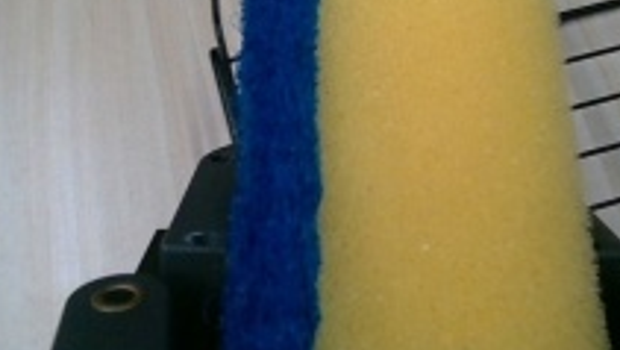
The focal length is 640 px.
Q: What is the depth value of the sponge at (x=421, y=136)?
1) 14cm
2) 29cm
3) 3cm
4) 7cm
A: 4
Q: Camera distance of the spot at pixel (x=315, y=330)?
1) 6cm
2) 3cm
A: 1
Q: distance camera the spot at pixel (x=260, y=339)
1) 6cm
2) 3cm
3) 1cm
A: 1
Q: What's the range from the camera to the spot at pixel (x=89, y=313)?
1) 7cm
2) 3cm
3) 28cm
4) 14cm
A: 1
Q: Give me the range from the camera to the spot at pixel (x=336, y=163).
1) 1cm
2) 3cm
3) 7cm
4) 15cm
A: 3
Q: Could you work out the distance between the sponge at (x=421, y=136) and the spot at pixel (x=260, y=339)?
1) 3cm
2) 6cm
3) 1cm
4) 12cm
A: 1
